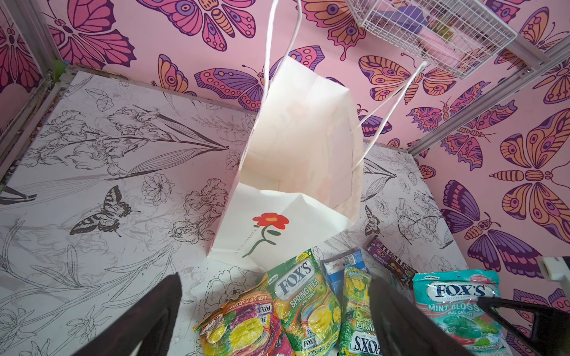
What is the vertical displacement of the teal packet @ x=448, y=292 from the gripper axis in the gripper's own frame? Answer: 9.3 inches down
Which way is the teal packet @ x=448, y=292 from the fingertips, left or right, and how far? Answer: 11.9 inches right
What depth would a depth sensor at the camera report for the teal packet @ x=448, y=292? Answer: 13.5 inches
